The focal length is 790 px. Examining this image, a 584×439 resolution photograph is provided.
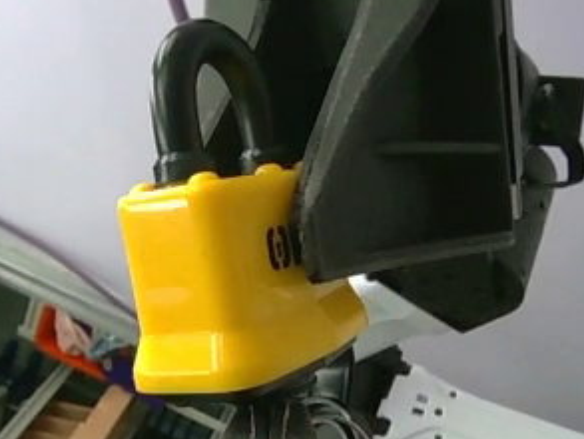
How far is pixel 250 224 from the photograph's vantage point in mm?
131

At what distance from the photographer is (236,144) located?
0.551 ft

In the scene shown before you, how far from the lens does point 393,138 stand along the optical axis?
16.1 centimetres

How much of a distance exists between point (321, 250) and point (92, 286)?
2.612ft

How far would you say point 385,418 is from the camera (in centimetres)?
53.3

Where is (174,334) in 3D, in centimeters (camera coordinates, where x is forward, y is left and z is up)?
(13.1, 2.0, -1.9)

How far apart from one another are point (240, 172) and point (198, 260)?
40mm

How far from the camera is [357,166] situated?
14.7 centimetres

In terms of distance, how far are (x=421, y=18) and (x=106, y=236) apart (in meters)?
0.74

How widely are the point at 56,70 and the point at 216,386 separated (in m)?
0.74

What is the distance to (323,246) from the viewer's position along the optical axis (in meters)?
0.13

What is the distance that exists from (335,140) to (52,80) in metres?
0.73

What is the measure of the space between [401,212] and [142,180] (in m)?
0.70

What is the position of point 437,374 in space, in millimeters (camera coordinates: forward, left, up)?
(850, -161, -171)

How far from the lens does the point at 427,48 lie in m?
0.18

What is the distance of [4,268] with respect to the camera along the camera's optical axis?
0.89m

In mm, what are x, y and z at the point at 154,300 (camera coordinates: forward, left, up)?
(133, 23, -14)

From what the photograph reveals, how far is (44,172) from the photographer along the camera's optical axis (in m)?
0.86
